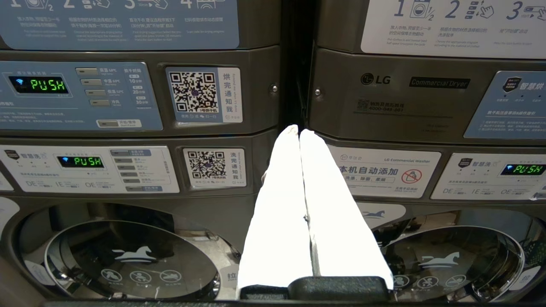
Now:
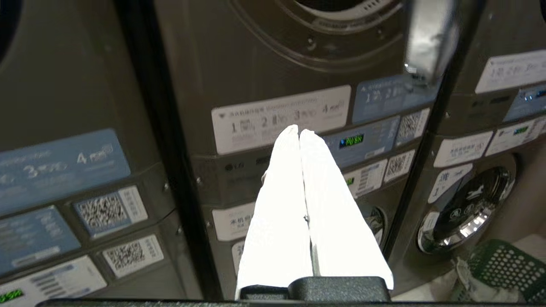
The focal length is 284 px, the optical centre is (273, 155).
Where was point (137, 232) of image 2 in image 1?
[225, 137]
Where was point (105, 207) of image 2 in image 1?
[198, 87]
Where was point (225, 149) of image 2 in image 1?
[373, 46]
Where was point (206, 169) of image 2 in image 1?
[334, 72]
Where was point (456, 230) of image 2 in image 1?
out of view
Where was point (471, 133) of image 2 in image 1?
out of view
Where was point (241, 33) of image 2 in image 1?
out of view
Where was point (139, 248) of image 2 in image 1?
[222, 161]
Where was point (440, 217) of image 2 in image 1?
out of view
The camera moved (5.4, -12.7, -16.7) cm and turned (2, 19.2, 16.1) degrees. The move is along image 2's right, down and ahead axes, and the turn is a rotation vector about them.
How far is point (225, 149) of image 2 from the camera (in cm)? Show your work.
In image 1: (373, 46)
Lens distortion: small
Corrected for the turn = (373, 46) rotated by (-2, -19.2, -16.1) degrees = (244, 52)
Shift in y = 52 - 149 = -97 px
Pixels from centre = 52 - 155 = -103 px
Depth = (focal length × move down - pixels from centre × move ahead) / shift = (284 × (-12.7) - (-103) × (-16.7)) / (-97) = (-3606.8 - 1720.1) / (-97) = -5326.9 / (-97) = 54.9 cm
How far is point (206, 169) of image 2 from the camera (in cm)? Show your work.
In image 1: (334, 72)
Lens distortion: small
Corrected for the turn = (334, 72) rotated by (-2, -19.2, -16.1) degrees = (215, 83)
Shift in y = 83 - 169 = -86 px
Pixels from centre = 83 - 155 = -72 px
Depth = (focal length × move down - pixels from centre × move ahead) / shift = (284 × (-12.7) - (-72) × (-16.7)) / (-86) = (-3606.8 - 1202.4) / (-86) = -4809.2 / (-86) = 55.9 cm
